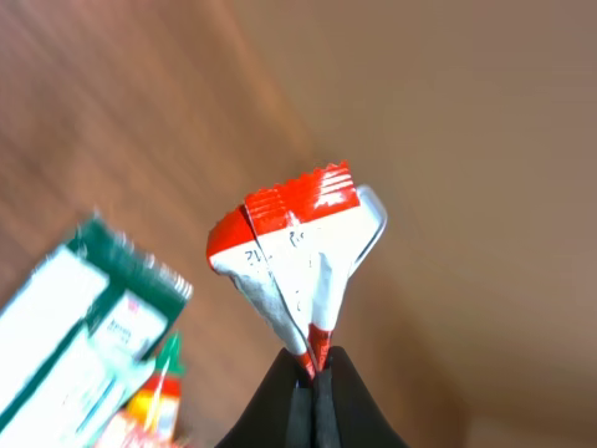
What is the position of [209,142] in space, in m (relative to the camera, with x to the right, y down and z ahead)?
(-0.111, -0.102, 0.509)

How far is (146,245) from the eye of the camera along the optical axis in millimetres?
436

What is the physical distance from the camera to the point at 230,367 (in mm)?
495

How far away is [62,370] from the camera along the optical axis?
33.9 cm

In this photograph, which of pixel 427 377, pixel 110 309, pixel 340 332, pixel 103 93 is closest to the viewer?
pixel 110 309

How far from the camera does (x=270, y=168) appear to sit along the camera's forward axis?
1.906 ft

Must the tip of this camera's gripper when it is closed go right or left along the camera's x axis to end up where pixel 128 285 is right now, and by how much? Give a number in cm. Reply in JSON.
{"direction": "left", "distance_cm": 17.1}

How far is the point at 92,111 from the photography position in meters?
0.411

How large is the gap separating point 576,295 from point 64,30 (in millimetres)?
731

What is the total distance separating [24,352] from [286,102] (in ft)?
1.477

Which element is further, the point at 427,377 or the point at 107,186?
the point at 427,377

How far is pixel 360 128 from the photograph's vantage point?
0.577m

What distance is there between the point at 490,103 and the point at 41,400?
532mm

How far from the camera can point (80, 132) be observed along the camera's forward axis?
1.313 ft

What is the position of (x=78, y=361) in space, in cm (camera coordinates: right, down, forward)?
(-18.4, 11.5, 34.3)

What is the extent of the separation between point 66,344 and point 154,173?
192mm

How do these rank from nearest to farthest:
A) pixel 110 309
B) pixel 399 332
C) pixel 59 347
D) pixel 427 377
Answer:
1. pixel 59 347
2. pixel 110 309
3. pixel 399 332
4. pixel 427 377

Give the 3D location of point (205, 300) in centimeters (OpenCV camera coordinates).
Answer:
(-10.9, 9.0, 48.1)

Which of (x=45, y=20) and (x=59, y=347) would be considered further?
(x=45, y=20)

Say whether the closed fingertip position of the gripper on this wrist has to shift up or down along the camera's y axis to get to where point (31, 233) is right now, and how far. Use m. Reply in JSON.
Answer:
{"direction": "up", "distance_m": 0.026}

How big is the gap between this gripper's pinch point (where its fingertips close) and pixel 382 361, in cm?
68.6

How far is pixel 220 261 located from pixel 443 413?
37.70 inches

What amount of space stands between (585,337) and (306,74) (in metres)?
0.602

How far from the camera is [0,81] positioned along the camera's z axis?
1.175 ft

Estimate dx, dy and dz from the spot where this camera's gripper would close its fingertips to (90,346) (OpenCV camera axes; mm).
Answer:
(-185, 73, 264)

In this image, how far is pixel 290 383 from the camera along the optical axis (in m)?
0.074
